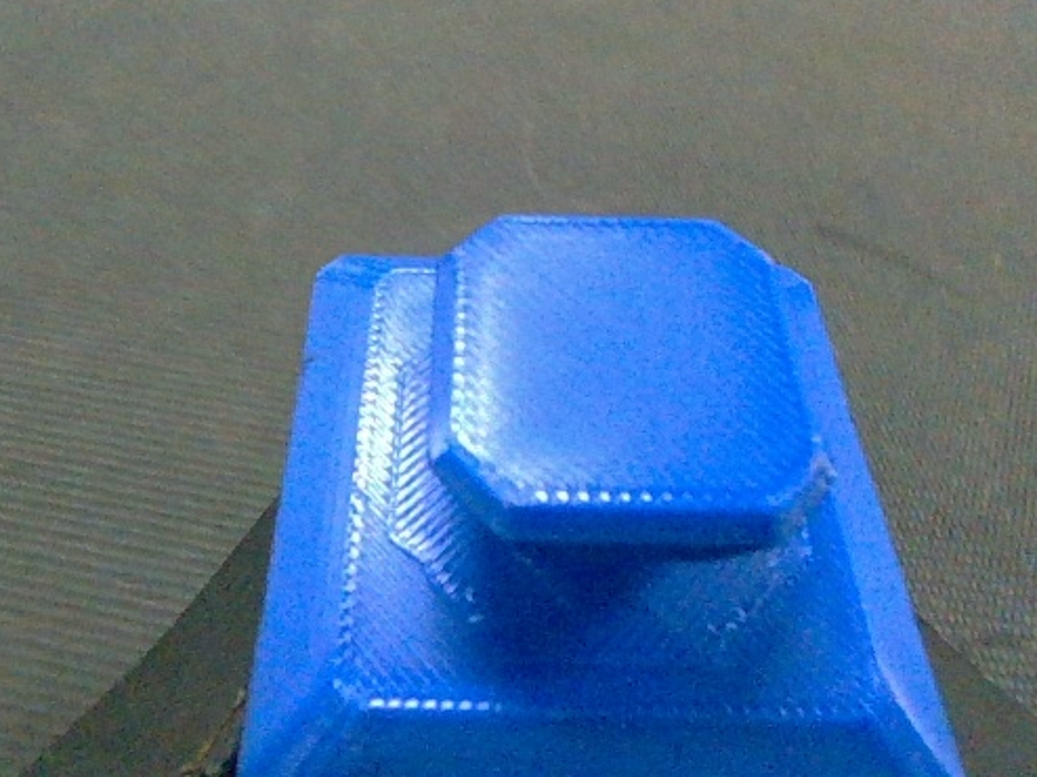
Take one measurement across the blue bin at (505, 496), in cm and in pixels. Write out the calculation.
True size ≈ 4.7 cm
Edge pixels: (284, 496), (876, 496)
Size in the image = 876 - 284 = 592 px
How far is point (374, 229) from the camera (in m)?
0.226
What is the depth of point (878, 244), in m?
0.229
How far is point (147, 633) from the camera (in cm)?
15.3
